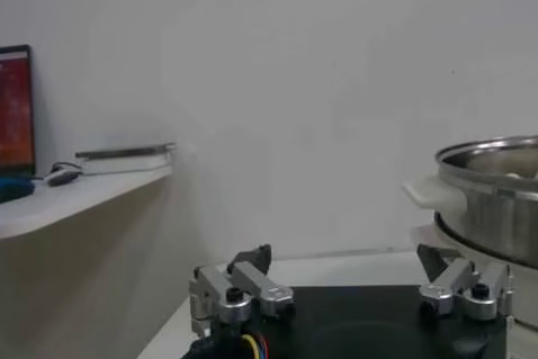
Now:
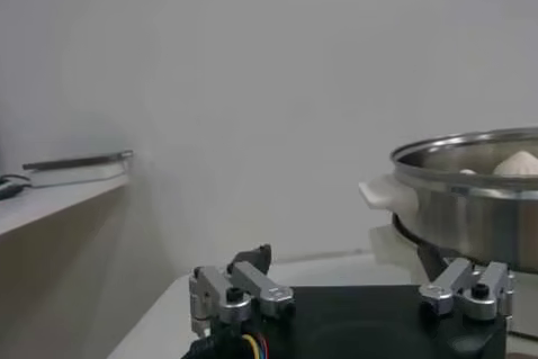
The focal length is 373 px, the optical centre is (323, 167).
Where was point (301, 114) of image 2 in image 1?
[338, 113]
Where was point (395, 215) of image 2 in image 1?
[438, 215]
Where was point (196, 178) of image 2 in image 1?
[234, 172]
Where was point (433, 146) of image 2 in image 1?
[478, 149]
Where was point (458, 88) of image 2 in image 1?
[497, 91]
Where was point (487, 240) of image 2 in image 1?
[534, 243]
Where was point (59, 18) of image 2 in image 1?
[112, 15]
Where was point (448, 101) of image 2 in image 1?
[486, 104]
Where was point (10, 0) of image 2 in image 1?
out of view
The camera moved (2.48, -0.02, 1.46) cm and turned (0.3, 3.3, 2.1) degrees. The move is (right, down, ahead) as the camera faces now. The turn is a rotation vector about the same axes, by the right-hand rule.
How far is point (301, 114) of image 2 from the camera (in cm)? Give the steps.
Match in image 1: (338, 113)
Lens distortion: small
Corrected for the turn = (338, 113) rotated by (-0.3, -3.3, -2.1) degrees = (315, 115)
Parallax in x = 315 - 301 = 14 px
Pixels from centre = 315 - 323 = -8 px
Depth = (focal length · move right - pixels from centre · move ahead) / parallax = (373 · 2.48 - (-8) · 1.46) / 14 = (925.04 - (-11.68)) / 14 = 936.72 / 14 = 66.9 cm
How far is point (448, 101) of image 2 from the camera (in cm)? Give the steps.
Match in image 1: (486, 104)
Lens distortion: small
Corrected for the turn = (486, 104) rotated by (-0.3, -3.3, -2.1) degrees = (459, 102)
Parallax in x = 459 - 448 = 11 px
Pixels from centre = 459 - 323 = 136 px
Depth = (focal length · move right - pixels from centre · move ahead) / parallax = (373 · 2.48 - 136 · 1.46) / 11 = (925.04 - 198.56) / 11 = 726.48 / 11 = 66.0 cm
